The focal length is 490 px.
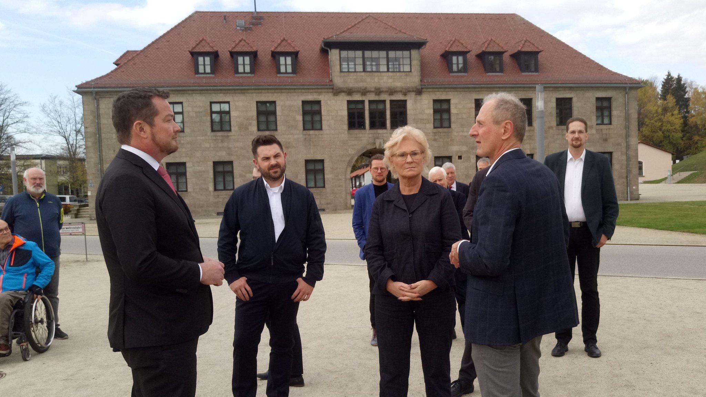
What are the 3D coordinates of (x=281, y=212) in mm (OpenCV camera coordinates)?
(-609, 122, 4172)

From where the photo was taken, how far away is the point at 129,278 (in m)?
2.46

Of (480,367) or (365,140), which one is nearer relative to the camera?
(480,367)

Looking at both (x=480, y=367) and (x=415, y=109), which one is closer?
(x=480, y=367)

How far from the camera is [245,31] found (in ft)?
106

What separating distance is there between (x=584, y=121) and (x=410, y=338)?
338 cm

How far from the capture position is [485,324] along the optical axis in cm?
258

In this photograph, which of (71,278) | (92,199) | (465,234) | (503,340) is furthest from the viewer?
(92,199)

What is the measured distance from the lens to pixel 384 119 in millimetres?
31234

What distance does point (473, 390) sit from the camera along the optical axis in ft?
14.0

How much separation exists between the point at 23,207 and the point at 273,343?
4.72 metres

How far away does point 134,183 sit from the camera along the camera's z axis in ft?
7.84

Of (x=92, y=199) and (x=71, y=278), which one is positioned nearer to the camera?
(x=71, y=278)

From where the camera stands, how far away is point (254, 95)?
29.9 metres

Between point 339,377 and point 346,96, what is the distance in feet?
89.1

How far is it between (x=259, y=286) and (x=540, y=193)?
7.81 ft

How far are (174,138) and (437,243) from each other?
1792mm

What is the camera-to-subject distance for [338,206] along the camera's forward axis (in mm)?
31094

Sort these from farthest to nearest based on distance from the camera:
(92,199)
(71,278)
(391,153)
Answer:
(92,199), (71,278), (391,153)

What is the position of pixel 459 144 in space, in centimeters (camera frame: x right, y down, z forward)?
(687, -349, 3152)

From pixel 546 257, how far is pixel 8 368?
5.64m

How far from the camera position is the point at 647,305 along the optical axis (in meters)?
6.62

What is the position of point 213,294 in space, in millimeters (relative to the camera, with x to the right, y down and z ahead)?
(-2385, 1646, 8398)
